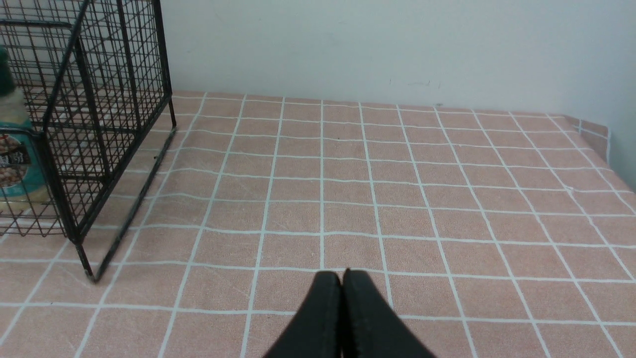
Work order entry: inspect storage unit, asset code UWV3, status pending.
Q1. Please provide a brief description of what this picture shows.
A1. The picture shows a largely empty pinkish-brown tiled surface with pale grout lines against a light wall, with a black wire structure holding a greenish object at the left and dark gripper tips at the bottom.

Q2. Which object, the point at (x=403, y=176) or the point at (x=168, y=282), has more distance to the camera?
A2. point at (x=403, y=176)

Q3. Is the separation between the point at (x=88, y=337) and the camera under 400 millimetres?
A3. Yes

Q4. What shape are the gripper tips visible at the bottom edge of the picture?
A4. Tapered and pointed

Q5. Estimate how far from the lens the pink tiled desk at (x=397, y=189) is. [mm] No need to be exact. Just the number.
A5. 433

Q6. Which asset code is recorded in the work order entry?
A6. UWV3

